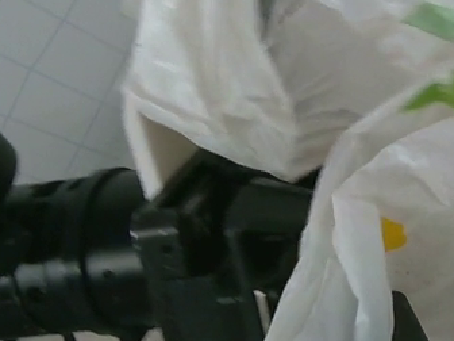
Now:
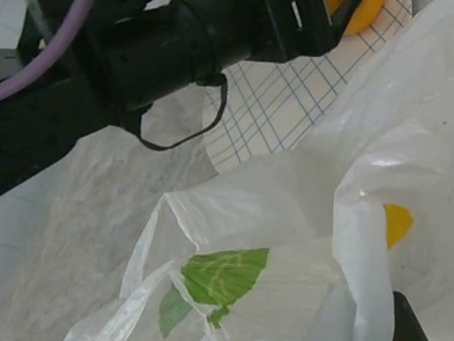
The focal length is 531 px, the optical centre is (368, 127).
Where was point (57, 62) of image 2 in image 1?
moved
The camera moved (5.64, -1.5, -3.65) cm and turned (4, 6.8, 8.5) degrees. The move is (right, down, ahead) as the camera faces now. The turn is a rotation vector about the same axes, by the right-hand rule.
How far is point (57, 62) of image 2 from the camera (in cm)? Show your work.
Same point in image 1: it moved, so can't triangulate
Estimated depth ≈ 29.1 cm
